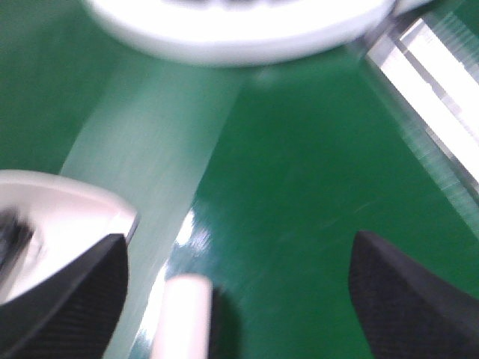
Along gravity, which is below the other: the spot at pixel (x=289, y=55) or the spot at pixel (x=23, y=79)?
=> The spot at pixel (x=23, y=79) is lower.
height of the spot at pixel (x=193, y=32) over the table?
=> It's 0.043 meters up.
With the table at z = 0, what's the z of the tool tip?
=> The tips are 0.212 meters up.
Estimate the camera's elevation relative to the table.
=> The camera is at 0.330 meters.
